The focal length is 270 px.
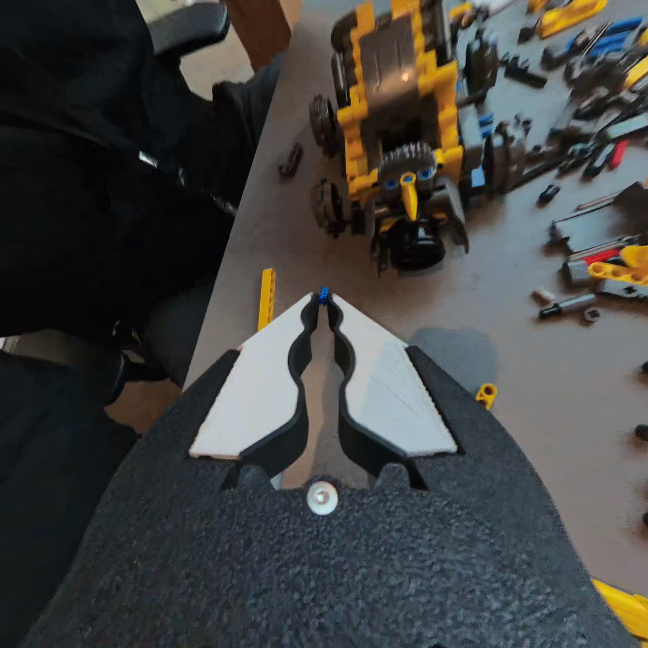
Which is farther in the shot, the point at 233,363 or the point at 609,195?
the point at 609,195

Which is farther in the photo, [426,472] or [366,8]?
[366,8]

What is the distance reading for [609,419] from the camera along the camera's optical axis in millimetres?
134

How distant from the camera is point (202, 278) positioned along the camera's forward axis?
0.355 metres

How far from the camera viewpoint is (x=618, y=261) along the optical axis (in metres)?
0.146

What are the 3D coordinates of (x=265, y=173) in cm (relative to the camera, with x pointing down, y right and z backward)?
(-14.3, -5.6, -26.0)

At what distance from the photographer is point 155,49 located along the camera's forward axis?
431mm

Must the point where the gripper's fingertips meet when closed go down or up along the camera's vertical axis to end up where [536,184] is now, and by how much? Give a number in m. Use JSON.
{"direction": "up", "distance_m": 0.075}

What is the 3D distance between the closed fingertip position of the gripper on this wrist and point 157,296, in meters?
0.283

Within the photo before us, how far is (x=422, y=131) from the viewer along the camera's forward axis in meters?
0.151

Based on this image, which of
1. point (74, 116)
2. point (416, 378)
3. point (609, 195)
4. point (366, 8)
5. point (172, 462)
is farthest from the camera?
point (74, 116)

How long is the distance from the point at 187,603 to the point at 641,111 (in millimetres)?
288

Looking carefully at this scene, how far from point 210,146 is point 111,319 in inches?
9.65

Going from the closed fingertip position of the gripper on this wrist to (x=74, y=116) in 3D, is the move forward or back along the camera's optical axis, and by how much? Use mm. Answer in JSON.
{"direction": "forward", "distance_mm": 63}

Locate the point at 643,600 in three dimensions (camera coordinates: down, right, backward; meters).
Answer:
(0.115, 0.133, -0.113)

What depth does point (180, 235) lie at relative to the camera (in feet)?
1.001

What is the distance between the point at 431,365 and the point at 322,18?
1.286 ft

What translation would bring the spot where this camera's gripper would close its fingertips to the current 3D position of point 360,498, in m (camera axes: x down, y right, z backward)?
(0.047, 0.007, 0.101)

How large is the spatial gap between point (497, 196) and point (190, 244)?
30.5 cm

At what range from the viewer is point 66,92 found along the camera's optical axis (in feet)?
0.708

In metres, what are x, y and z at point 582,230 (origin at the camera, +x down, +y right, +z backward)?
(-0.054, 0.148, -0.156)

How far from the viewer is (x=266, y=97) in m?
0.374

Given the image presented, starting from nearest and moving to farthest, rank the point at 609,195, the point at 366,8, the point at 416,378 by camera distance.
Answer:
the point at 416,378 < the point at 366,8 < the point at 609,195

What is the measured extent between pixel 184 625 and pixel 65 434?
251mm

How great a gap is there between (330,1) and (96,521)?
45.1 cm

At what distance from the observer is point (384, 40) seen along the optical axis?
12.7cm

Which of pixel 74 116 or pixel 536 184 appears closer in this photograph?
pixel 536 184
